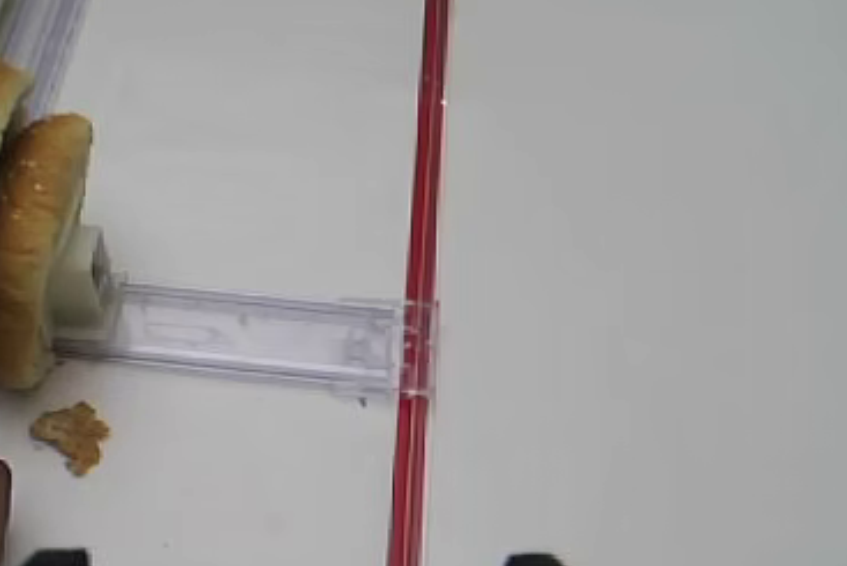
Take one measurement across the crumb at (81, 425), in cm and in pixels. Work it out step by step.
Real size ≈ 1.9 cm
Edges: (58, 452), (96, 409)
Size in pixels = √((96 - 58)² + (452 - 409)²) = 57 px
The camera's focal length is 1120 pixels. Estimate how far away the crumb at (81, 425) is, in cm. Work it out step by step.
Depth = focal length · real size / size in pixels = 1120 · 1.9 / 57 = 37.3 cm
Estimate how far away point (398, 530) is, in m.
0.363
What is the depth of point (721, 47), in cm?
49.9
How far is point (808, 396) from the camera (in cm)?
39.6
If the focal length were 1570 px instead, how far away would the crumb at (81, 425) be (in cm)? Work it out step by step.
Depth = focal length · real size / size in pixels = 1570 · 1.9 / 57 = 52.3 cm
